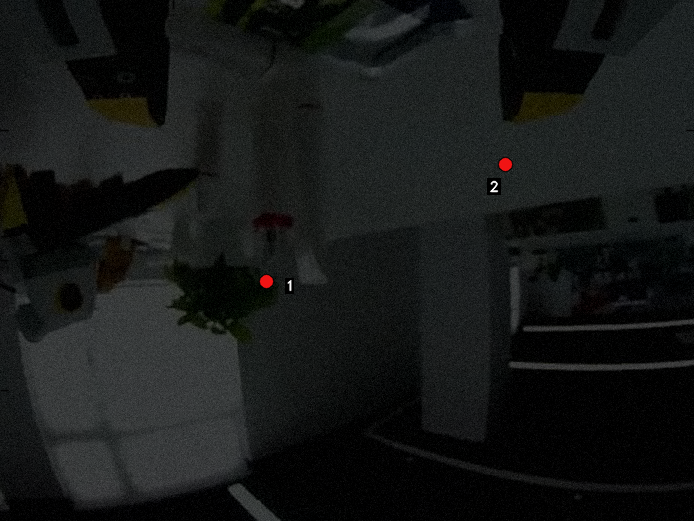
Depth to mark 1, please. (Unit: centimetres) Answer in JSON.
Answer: {"answer_cm": 106.0}
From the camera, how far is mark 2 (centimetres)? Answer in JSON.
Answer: {"answer_cm": 49.9}
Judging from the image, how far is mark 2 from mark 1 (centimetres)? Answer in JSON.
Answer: {"answer_cm": 82.3}
